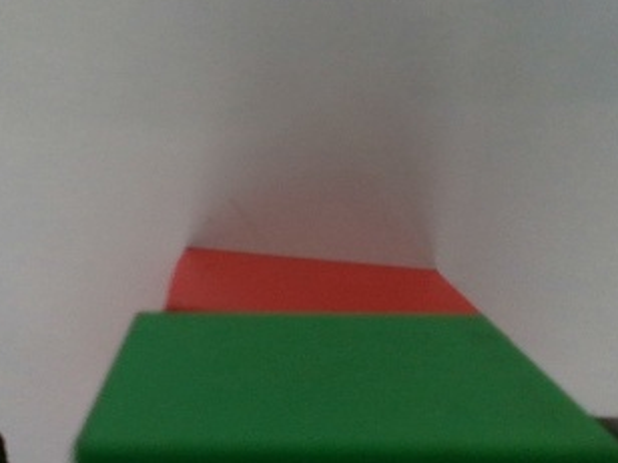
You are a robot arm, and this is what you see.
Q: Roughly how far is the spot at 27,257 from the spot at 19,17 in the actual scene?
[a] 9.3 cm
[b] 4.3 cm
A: b
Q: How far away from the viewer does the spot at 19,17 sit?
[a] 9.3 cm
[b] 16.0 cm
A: b
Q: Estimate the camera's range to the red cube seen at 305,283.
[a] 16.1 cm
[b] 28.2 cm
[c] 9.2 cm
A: a
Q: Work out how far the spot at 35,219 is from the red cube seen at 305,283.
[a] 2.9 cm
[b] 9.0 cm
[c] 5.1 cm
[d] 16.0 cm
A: c
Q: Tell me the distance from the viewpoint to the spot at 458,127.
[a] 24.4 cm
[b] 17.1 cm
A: b
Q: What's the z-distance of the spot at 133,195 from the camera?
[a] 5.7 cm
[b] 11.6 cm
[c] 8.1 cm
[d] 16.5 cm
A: d
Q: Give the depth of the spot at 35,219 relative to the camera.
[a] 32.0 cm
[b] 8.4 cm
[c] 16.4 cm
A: c
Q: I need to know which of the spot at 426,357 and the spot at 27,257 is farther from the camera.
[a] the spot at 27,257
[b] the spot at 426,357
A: a
